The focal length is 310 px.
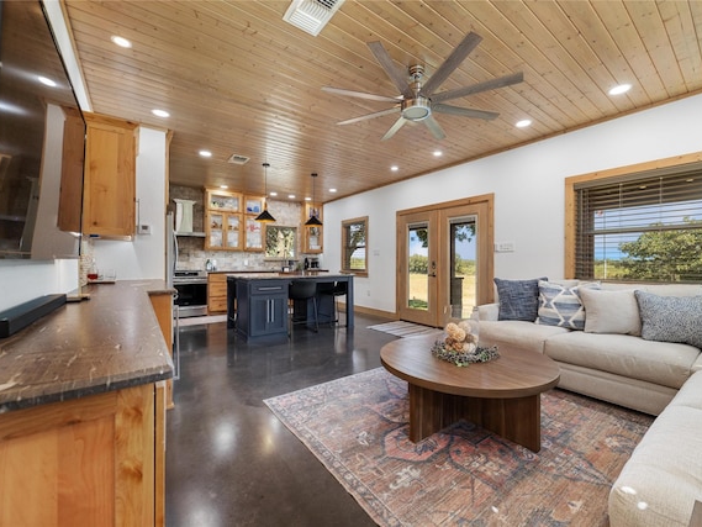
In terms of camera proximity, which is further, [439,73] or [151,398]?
[439,73]

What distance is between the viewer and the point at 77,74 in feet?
8.41

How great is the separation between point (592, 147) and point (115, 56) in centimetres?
475

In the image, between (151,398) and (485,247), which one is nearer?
(151,398)

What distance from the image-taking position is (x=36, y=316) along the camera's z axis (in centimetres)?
126

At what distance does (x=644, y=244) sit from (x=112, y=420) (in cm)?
439

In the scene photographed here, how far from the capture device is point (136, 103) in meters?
3.18

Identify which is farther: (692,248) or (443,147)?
(443,147)

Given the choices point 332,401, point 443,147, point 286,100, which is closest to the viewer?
point 332,401

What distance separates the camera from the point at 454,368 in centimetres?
193

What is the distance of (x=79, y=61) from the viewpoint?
2.52 meters

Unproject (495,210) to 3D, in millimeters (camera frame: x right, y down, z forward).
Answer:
(2099, -768, 4427)

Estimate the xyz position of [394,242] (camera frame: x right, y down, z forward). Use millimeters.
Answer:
(868, -414, 6104)

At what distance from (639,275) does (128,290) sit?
480 centimetres

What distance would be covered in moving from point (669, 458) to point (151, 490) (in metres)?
1.64

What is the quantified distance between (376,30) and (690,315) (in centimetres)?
318

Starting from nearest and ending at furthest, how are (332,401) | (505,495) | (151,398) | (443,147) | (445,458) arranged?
(151,398)
(505,495)
(445,458)
(332,401)
(443,147)

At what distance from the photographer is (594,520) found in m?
1.35

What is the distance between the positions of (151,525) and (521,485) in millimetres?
1651

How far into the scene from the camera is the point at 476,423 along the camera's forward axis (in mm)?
2104

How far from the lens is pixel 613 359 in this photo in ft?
7.59

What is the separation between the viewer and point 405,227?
19.4 feet

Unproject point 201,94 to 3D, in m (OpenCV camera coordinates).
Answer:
(-1.42, -1.61, 3.01)
